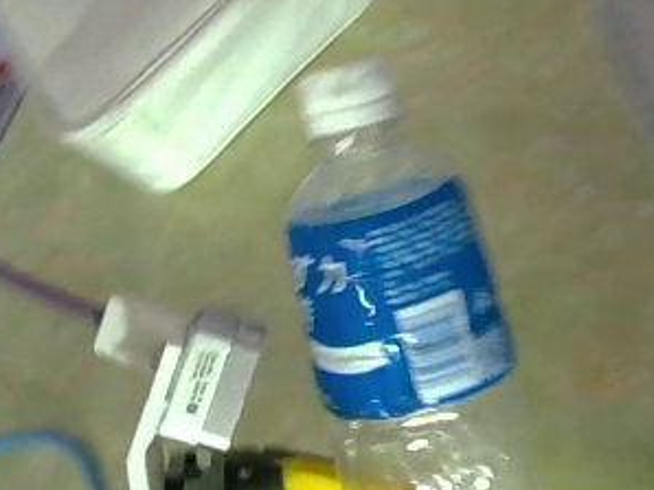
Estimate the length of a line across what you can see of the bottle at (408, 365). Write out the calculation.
Actual size ≈ 6.6 cm
Endpoints: (318, 388), (510, 341)
Apparent size = √((510 - 318)² + (388 - 341)²) = 198 px
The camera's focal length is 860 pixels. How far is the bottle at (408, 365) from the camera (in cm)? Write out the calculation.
Distance from the camera = focal length · actual size / apparent size = 860 · 6.6 / 198 = 28.7 cm
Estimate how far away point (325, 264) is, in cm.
27.7
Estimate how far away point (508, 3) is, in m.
0.574
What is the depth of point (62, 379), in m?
0.617
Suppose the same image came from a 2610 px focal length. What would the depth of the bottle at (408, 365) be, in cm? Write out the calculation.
Distance from the camera = focal length · actual size / apparent size = 2610 · 6.6 / 198 = 87.0 cm
